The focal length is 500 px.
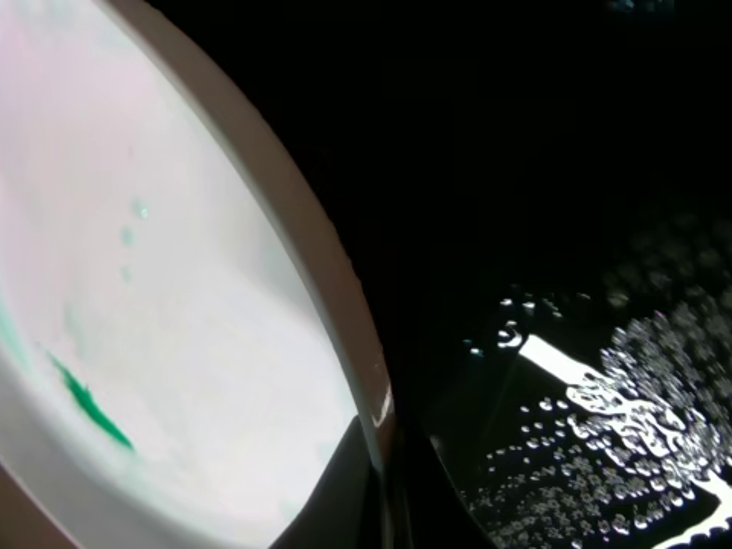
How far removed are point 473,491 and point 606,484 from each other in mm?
37

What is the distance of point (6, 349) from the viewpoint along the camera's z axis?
18.9 cm

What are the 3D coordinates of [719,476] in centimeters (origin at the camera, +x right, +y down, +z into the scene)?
(8.0, 4.6, 10.9)

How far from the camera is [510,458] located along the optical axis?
0.132 metres

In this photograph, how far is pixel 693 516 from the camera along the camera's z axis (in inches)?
4.55

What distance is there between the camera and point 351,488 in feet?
0.213

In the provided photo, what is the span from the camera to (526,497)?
13.5 cm

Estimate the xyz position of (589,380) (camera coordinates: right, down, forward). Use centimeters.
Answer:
(5.2, 2.5, 11.5)

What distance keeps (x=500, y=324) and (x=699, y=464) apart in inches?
2.13

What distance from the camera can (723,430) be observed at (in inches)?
4.14

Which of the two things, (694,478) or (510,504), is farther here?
(510,504)

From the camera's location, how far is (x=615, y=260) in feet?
0.337

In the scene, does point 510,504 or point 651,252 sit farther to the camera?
point 510,504

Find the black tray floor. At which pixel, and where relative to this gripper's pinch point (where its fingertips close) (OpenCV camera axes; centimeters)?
(626,366), offset (5.7, -1.4, 1.5)

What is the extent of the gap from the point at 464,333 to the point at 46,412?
0.544ft

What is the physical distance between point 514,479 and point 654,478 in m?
0.035

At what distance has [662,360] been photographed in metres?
0.106
